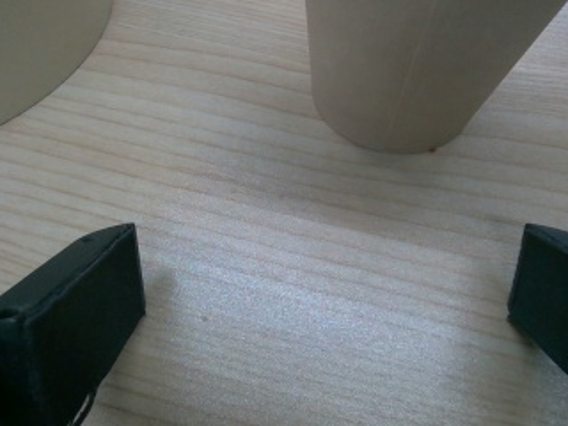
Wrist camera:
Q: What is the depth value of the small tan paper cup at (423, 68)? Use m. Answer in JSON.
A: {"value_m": 0.08}
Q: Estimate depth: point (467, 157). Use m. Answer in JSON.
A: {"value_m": 0.12}
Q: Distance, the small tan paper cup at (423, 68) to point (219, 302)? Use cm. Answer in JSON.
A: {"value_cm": 7}
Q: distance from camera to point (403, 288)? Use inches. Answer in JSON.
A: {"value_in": 4}
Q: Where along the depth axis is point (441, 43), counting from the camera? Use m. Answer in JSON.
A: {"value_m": 0.08}
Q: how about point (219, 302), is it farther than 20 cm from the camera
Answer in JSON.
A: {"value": false}
